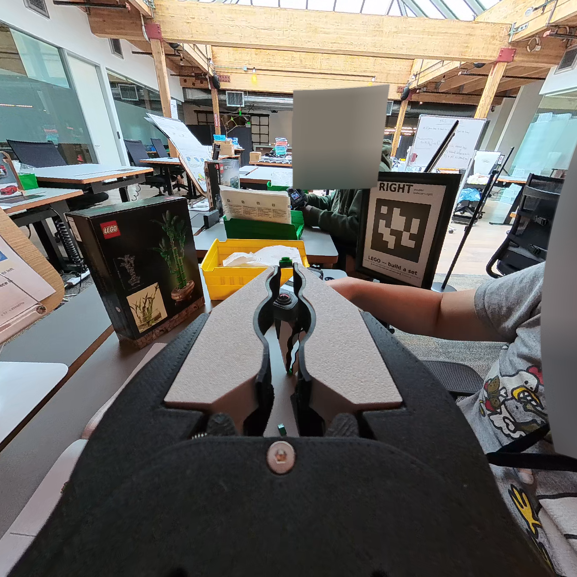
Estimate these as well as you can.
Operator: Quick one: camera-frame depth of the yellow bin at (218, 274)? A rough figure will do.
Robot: 2 feet
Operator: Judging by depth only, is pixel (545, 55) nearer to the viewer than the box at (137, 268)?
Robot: nope
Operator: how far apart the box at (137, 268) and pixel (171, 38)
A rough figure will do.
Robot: 23 feet
